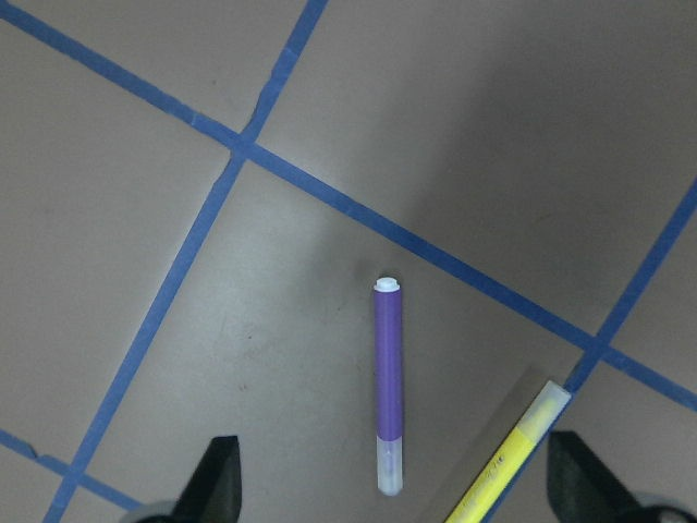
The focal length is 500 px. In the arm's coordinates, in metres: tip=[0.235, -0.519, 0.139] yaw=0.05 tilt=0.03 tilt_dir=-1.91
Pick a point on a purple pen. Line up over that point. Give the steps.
Purple pen: at (388, 294)
Going straight down, the gripper lands at: (376, 328)
Gap right in the picture ≈ 0.007 m
Gap up in the picture ≈ 0.022 m
Picture right, in the arm's axes = (cos(yaw), sin(yaw)) = (cos(0.05), sin(0.05)) = (0.999, 0.050)
Picture up, in the arm's axes = (-sin(yaw), cos(yaw)) = (-0.050, 0.999)
Move = gap right × picture right + gap up × picture up = 0.007 × (0.999, 0.050) + 0.022 × (-0.050, 0.999) = (0.006, 0.022) m
Goal = tip + move = (0.235, -0.519) + (0.006, 0.022) = (0.241, -0.497) m
Length of the move = √(0.006² + 0.022²) = 0.023 m
Lined up before the move (within 0.02 m)? 0.023 ≥ 0.02, so no
